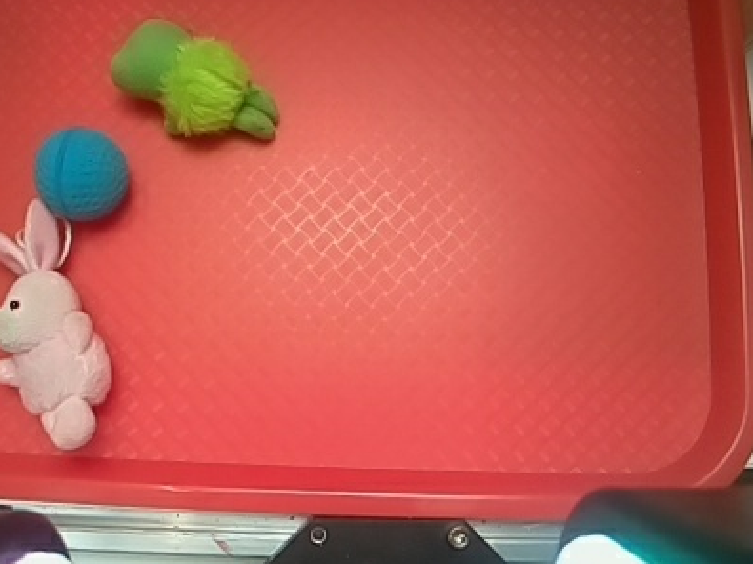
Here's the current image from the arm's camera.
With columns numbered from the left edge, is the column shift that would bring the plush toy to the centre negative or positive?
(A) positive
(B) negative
A
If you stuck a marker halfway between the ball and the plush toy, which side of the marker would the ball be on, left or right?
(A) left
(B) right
A
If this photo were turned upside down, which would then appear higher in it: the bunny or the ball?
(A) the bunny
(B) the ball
A
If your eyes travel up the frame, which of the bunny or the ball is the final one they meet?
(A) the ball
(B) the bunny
A
